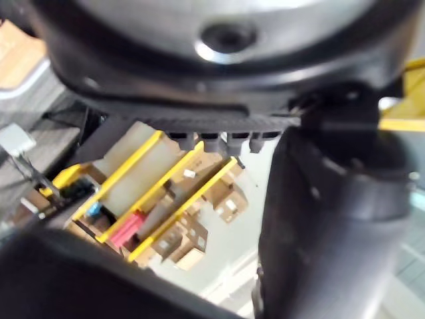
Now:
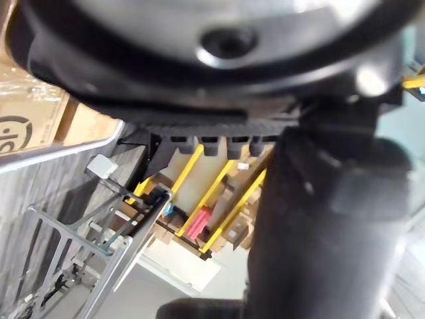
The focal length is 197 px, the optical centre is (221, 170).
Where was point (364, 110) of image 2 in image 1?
on the gripper
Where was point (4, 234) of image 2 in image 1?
out of view
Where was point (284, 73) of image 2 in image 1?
moved
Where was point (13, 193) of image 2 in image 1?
out of view
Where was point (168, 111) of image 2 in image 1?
on the gripper
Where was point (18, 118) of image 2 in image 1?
out of view
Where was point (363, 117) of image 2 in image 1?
on the gripper
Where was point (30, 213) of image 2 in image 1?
out of view
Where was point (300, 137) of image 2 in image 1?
on the gripper
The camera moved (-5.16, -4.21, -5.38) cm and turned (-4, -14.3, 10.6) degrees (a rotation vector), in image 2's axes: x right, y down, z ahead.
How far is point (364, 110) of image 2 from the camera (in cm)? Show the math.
Match in image 1: it moves with the camera, so can't triangulate
Depth ≈ 4.4 cm
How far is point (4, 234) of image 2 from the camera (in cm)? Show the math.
Match in image 1: out of view, so can't triangulate
Depth ≈ 127.7 cm
